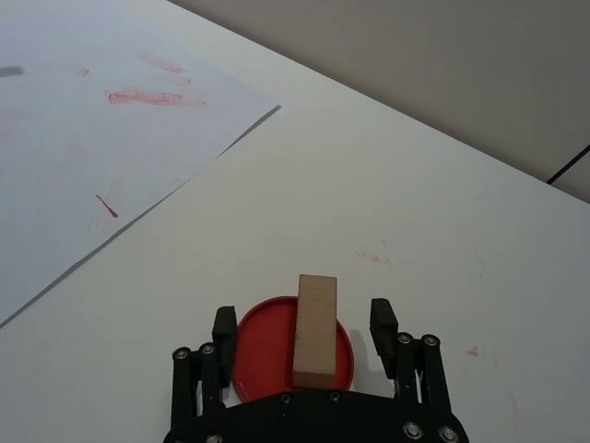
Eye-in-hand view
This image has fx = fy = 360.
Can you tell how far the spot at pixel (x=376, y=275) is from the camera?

24.9 cm

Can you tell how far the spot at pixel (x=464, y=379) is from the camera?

22.1 cm

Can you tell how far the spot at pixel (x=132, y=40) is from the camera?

32.7 cm

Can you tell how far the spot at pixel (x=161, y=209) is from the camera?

23.8 cm

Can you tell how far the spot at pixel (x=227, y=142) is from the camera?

28.5 cm

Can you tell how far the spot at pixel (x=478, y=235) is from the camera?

29.5 cm

